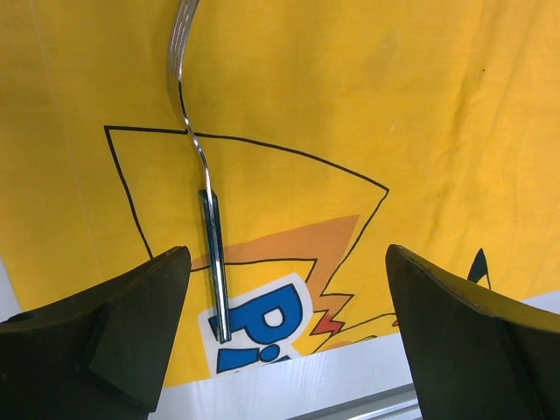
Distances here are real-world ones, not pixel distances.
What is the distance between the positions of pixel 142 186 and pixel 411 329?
0.143 m

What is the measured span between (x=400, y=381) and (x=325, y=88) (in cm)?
31.6

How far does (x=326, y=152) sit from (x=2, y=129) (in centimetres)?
15.9

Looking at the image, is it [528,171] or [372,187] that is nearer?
[372,187]

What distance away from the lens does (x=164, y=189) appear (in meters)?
0.183

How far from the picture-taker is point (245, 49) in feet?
0.539

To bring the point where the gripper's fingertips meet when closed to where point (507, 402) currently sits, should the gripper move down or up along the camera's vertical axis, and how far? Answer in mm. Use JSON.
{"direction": "down", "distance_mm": 20}

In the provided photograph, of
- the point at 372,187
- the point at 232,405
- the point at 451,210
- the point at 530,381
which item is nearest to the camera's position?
the point at 530,381

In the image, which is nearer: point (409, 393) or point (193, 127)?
point (193, 127)

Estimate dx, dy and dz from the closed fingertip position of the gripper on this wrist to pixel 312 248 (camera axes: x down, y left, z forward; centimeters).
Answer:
(0.7, -1.8, 8.5)

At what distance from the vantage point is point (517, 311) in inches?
3.05

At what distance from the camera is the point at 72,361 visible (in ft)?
0.230

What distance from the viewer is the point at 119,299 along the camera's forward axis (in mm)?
89

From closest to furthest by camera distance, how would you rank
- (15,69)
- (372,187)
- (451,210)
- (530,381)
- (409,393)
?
(530,381)
(15,69)
(372,187)
(451,210)
(409,393)

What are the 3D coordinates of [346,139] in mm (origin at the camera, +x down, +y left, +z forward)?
(-42, -37, 204)

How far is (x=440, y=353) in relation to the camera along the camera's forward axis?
0.096 meters

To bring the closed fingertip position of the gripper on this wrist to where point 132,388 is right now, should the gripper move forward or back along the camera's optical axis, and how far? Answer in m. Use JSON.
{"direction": "back", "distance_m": 0.053}

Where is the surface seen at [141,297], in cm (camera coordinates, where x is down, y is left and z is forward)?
(2.6, 4.3, 10.2)

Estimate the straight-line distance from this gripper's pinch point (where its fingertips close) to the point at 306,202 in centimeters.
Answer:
7.2

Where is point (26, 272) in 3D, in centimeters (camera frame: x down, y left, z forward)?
(3.3, 13.7, 18.0)

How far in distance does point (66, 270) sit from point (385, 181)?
0.651ft

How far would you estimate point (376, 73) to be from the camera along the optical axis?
191mm

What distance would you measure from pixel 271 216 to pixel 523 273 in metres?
0.281

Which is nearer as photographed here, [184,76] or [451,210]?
[184,76]

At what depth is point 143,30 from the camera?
0.484 feet

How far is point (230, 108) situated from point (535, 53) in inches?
7.92

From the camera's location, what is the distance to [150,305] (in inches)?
4.29
